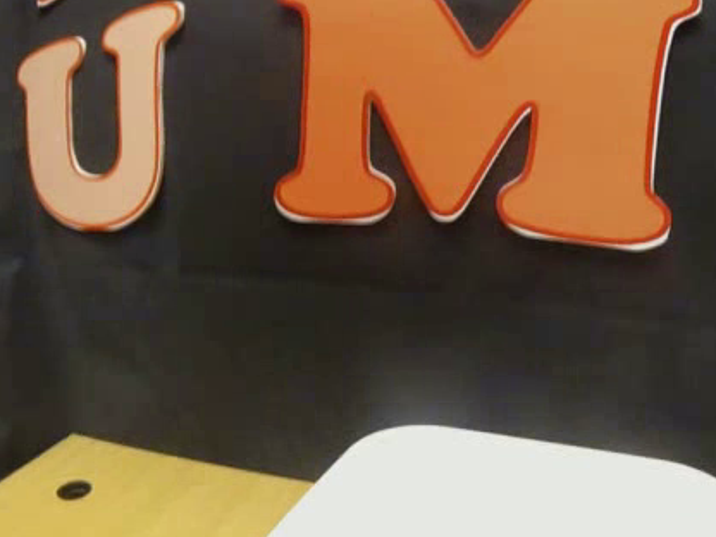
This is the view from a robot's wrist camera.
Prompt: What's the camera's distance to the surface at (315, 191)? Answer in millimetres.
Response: 475mm

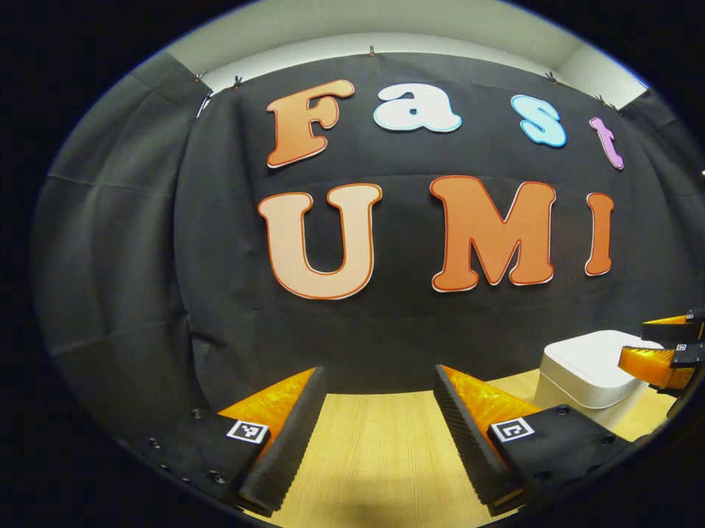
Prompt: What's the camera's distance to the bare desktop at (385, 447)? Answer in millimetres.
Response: 384mm

